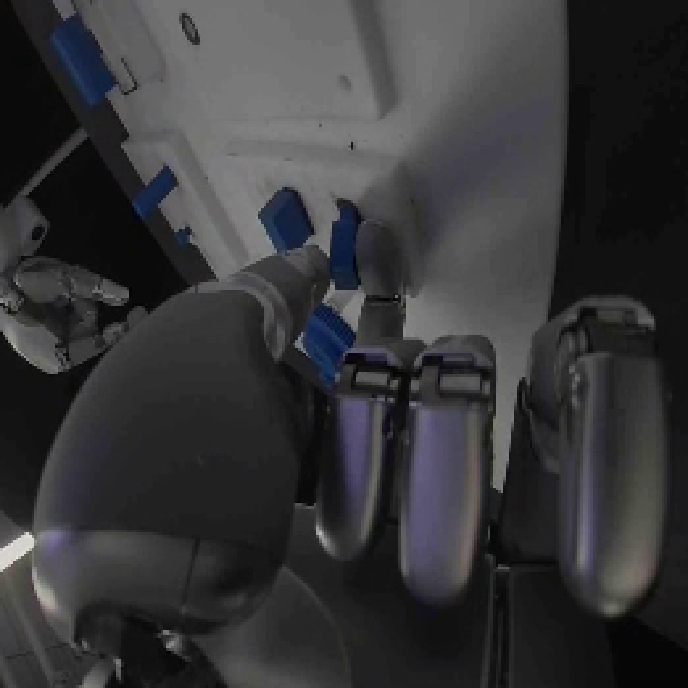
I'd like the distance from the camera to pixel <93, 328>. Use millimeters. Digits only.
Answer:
344
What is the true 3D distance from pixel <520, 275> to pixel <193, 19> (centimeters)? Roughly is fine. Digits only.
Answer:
16
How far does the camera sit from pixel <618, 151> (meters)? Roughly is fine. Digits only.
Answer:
0.07
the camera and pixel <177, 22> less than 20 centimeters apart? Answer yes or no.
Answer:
Yes
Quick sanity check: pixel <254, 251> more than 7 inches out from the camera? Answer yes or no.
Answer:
Yes
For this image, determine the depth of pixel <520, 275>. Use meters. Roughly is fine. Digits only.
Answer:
0.12
